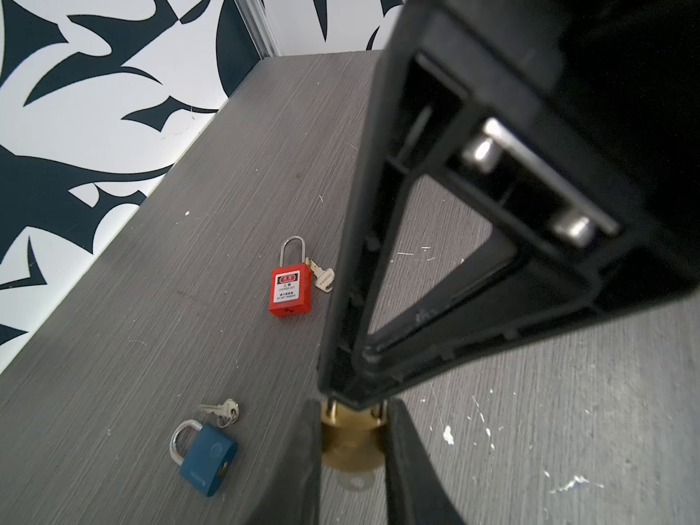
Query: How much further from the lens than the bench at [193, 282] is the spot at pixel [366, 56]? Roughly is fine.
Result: approximately 16cm
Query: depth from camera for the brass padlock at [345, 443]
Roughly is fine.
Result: approximately 8cm
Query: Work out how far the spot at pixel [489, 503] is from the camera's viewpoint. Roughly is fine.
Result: approximately 20cm
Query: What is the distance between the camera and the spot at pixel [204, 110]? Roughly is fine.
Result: approximately 59cm
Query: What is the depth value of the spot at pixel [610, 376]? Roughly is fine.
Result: approximately 22cm
